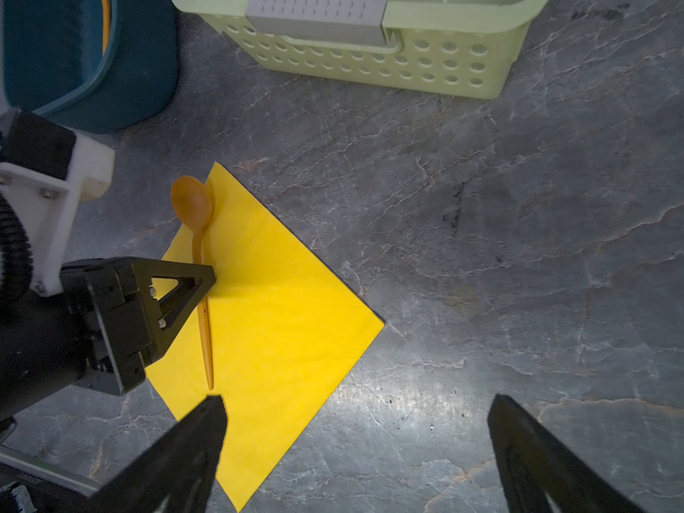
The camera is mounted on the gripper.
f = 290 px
Lining up the fingers on the spoon means moving them 0.144 m left and 0.008 m up.
To center the dark teal bin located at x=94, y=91 on the tool axis, the gripper moves 0.211 m left and 0.088 m up.
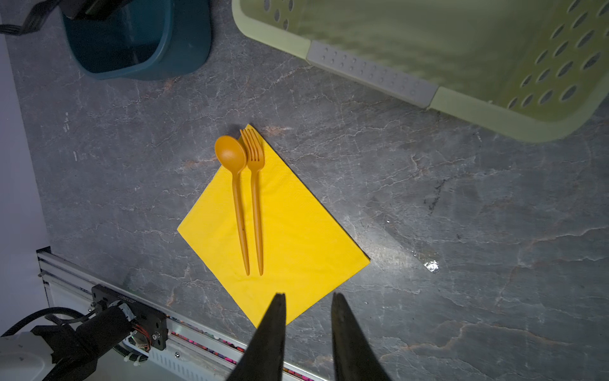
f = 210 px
Lining up the fingers on the fork located at x=250, y=139 means moving them 0.064 m left and 0.018 m up.
